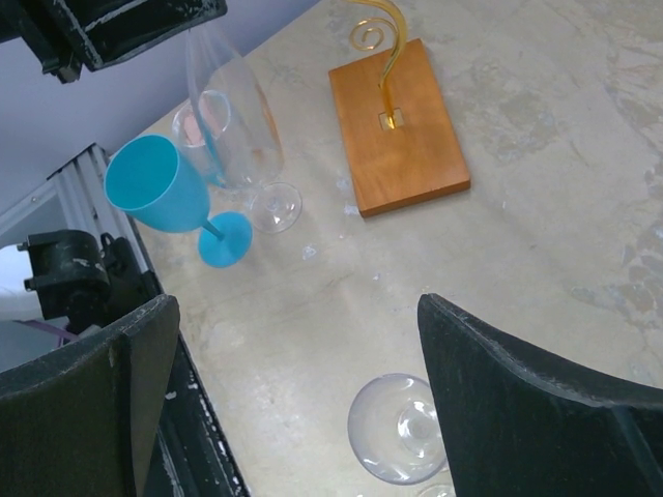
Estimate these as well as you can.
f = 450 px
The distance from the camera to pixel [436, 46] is 58 cm.
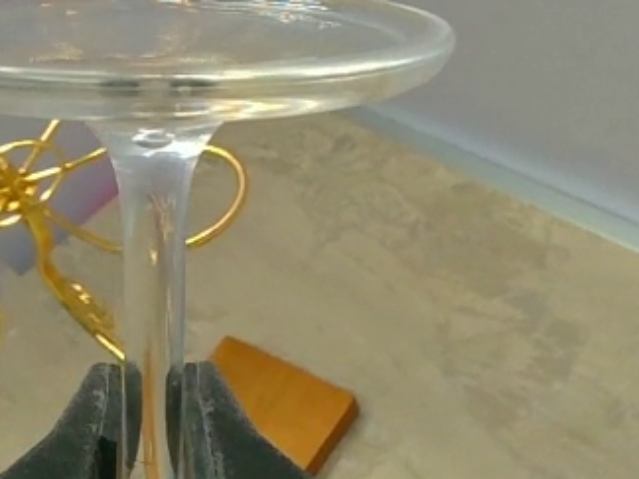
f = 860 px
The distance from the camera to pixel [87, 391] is 12 cm.
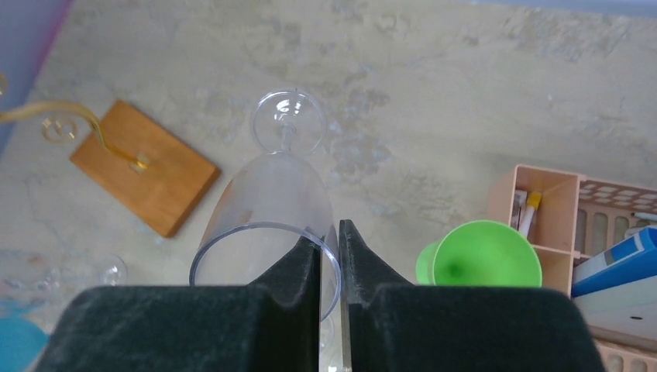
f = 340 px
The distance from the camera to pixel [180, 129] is 52 cm.
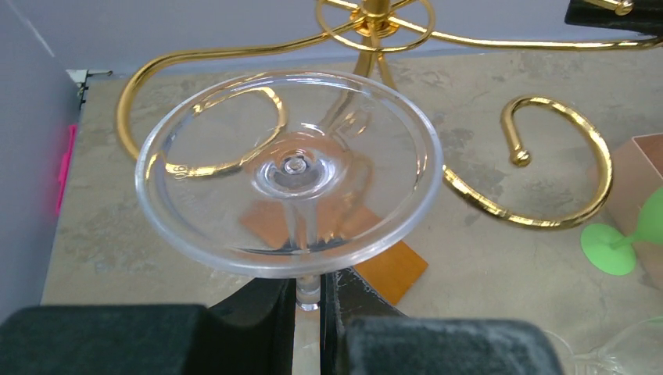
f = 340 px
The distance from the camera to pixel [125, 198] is 45 cm.
